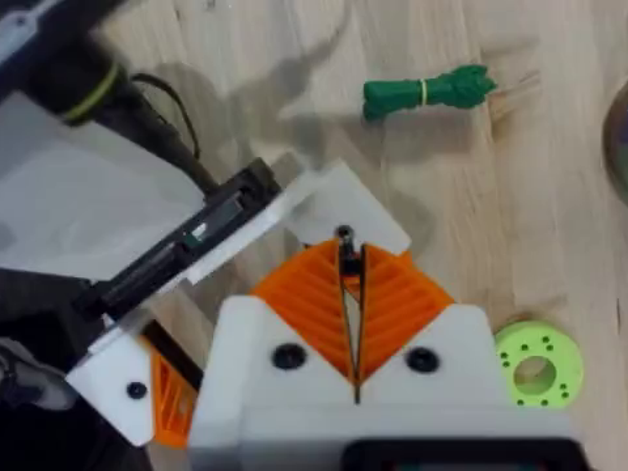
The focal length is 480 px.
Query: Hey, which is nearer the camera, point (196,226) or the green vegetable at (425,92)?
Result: Point (196,226)
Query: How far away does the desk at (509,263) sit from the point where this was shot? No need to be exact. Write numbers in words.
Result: Forty-one centimetres
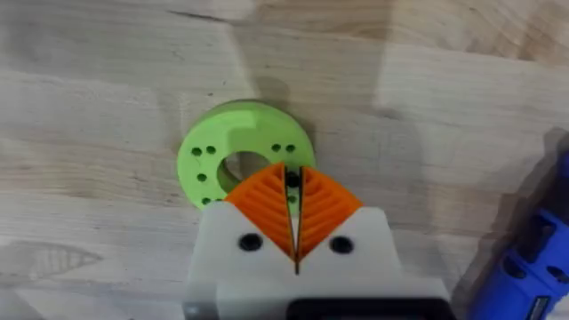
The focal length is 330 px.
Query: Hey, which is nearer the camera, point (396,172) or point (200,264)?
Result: Point (200,264)
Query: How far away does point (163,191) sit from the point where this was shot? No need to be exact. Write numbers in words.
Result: Twenty-four centimetres
